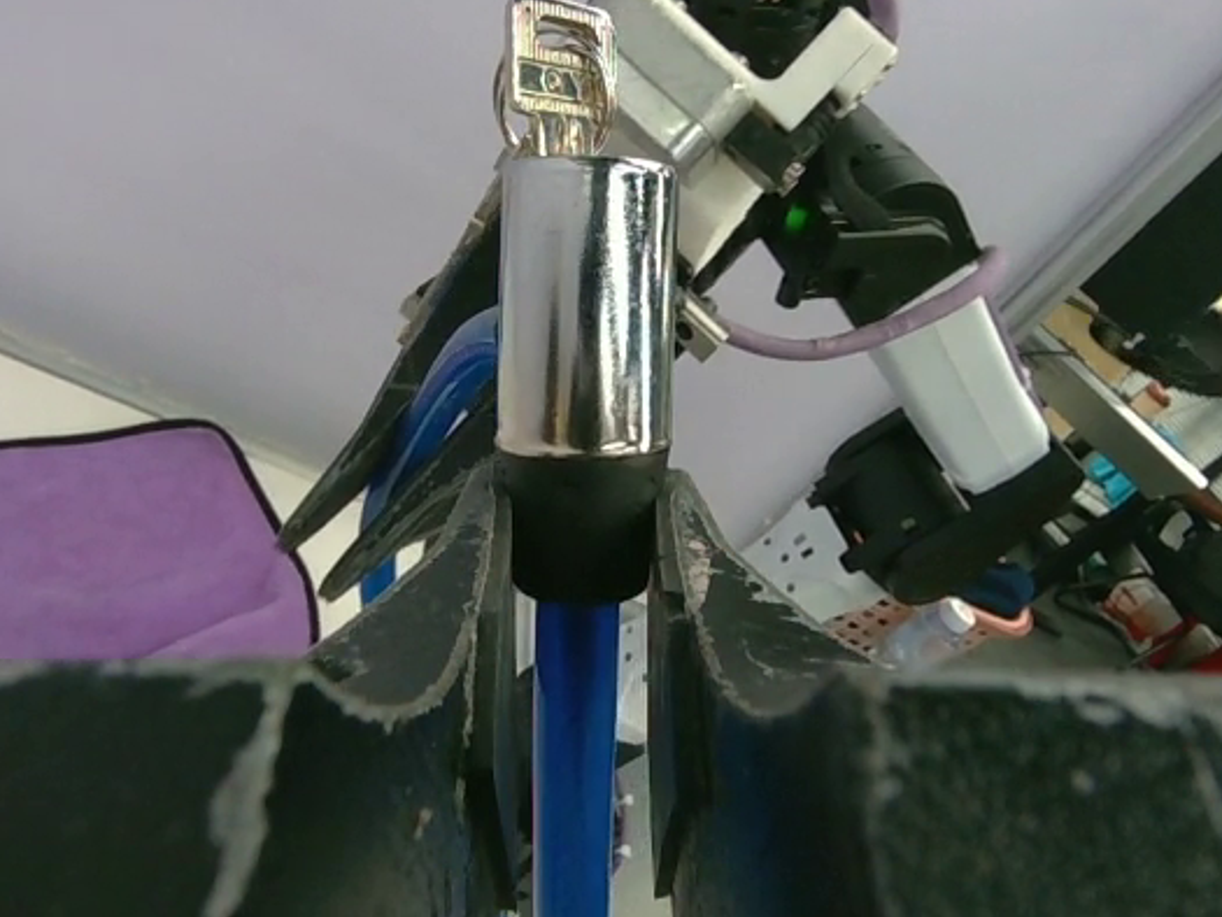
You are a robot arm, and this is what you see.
Input: Give the true size of the cylinder at x=590, y=222 along its longest axis. Answer in cm.
Output: roughly 4.0 cm
Input: The cylinder at x=590, y=222: how wide? Answer in cm.
Output: roughly 2.4 cm
